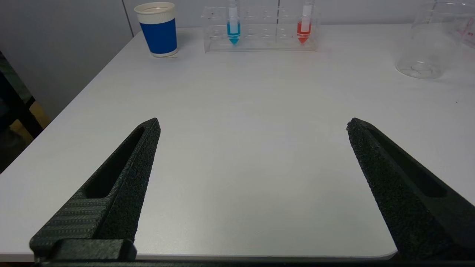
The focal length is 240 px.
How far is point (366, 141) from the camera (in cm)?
10.4
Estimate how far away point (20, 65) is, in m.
0.76
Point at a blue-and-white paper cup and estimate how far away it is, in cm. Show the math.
Location: (156, 13)
Edge pixels: (142, 30), (175, 28)
Apparent size = √((175 - 142)² + (30 - 28)²) = 33 px
Real size ≈ 6.5 cm
Distance from the camera = focal length × real size / apparent size = 240 × 6.5 / 33 = 47.3 cm
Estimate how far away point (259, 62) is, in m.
0.47
